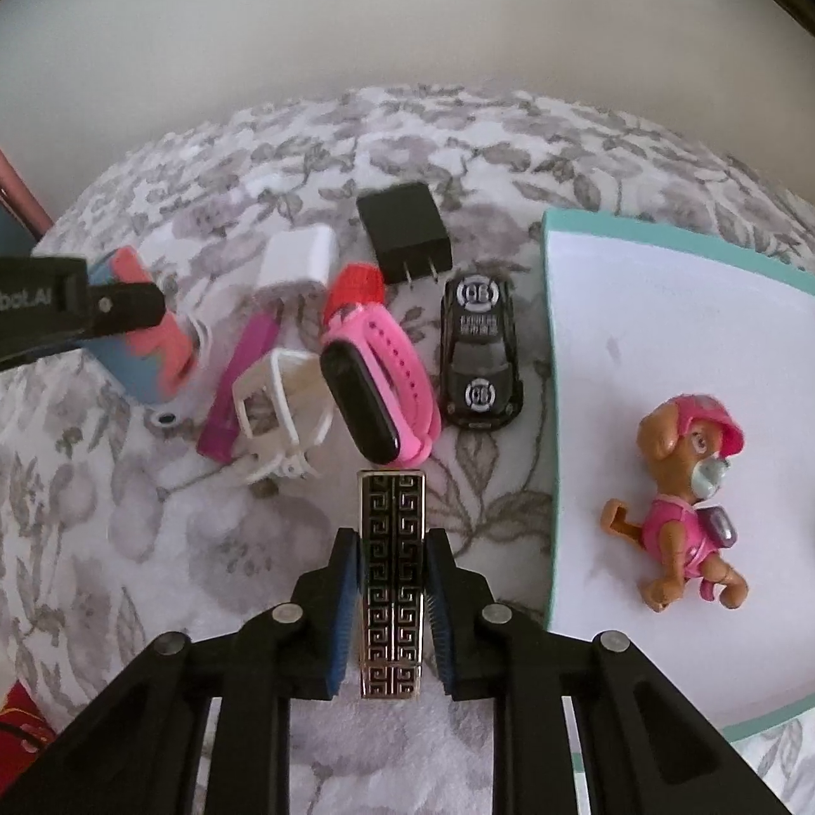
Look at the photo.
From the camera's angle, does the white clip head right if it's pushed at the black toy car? yes
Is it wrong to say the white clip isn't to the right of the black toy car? no
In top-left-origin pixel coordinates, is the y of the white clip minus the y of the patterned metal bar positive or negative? negative
